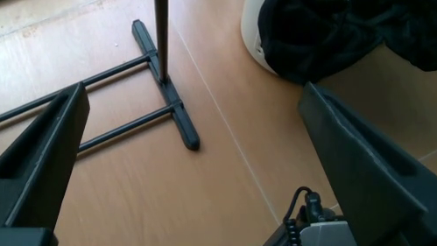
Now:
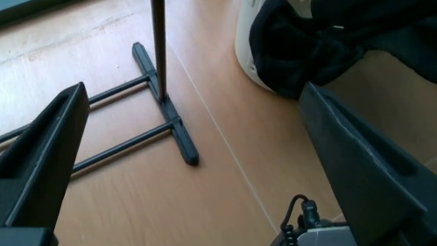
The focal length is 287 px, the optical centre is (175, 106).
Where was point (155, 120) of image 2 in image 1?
[155, 102]
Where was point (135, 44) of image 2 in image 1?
[135, 21]
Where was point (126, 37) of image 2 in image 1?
[126, 13]
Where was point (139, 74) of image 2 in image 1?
[139, 54]
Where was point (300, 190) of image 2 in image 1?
[303, 179]
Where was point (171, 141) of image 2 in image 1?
[171, 125]
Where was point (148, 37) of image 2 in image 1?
[149, 13]
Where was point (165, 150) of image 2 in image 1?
[164, 134]
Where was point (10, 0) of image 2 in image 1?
out of view
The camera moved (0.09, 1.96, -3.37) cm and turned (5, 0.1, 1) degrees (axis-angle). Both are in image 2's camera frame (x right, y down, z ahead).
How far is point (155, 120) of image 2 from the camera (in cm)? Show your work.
Match in image 1: (155, 102)
Lens distortion: small
Corrected for the turn = (155, 102) rotated by (-5, -0.1, -1) degrees = (155, 127)
Parallax in y = 127 − 120 = 7 px, too small to triangulate
Estimated depth ≈ 80.7 cm
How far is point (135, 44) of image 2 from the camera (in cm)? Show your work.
Match in image 1: (135, 21)
Lens distortion: small
Corrected for the turn = (135, 21) rotated by (-5, -0.1, -1) degrees = (134, 48)
Parallax in y = 48 − 44 = 4 px, too small to triangulate
Estimated depth ≈ 85.5 cm
